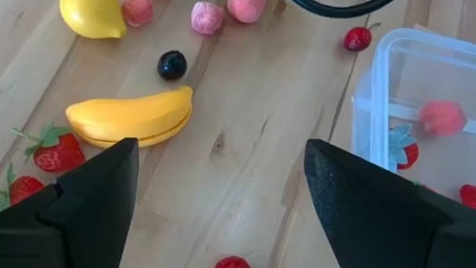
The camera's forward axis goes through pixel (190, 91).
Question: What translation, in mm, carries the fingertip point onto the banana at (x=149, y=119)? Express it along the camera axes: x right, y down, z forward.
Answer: (-39, 1, 146)

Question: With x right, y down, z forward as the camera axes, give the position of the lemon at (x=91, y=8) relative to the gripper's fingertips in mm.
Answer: (-86, -82, 164)

